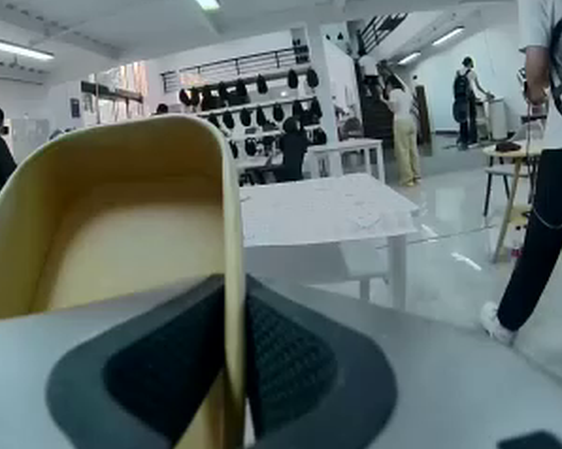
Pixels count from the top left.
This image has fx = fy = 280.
<question>Estimate the distance between the camera and point 180,38. (Unit: centimeters) Just the number.</question>
<answer>379</answer>
<question>Determine the distance from point 236,112 to point 208,97. (Unit: centimeters) Just the number.</question>
<answer>49</answer>
<question>What's the camera depth reading for point 53,97? (Unit: centimeters) Just the number.</question>
<answer>412</answer>
<question>Would point 285,195 be more than 62cm from the camera in this shot?</question>
<answer>yes</answer>
